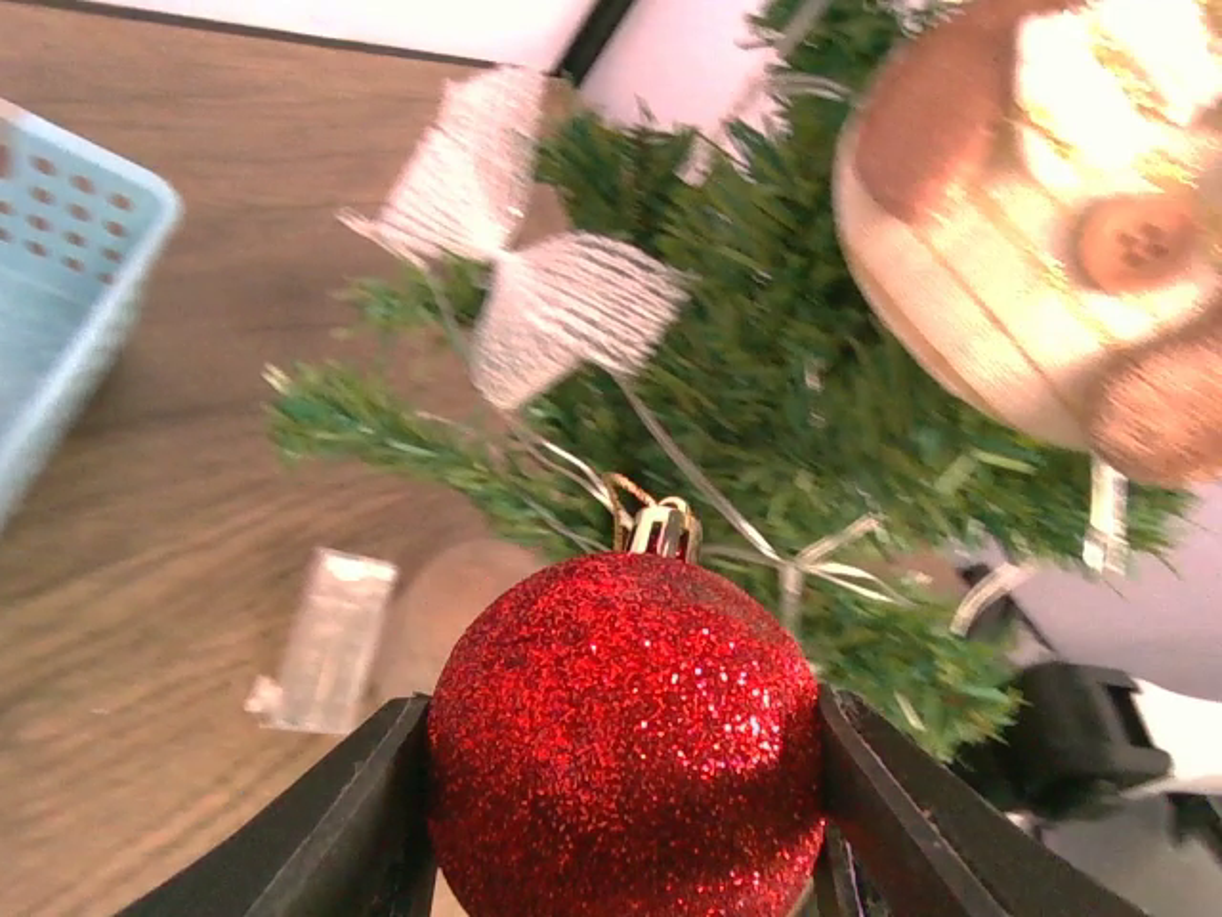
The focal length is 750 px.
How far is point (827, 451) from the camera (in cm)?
18.4
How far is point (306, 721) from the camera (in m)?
0.316
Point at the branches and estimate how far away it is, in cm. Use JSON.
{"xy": [802, 402], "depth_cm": 18.8}
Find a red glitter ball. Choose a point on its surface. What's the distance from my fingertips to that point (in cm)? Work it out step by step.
Where the fingertips would meet: pixel (623, 738), depth ≈ 9.5 cm
Red glitter ball: pixel (627, 765), depth ≈ 7.0 cm
Ahead = object depth - fingertip depth = 7.0 - 9.5 = -2.5 cm
Right of the fingertips ≈ 0.0 cm
Down from the fingertips ≈ -0.7 cm
Distance = √(ahead² + right² + down²) = √((-2.5)² + 0.0² + (-0.7)²) = 2.6 cm
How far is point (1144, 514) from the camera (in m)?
0.167
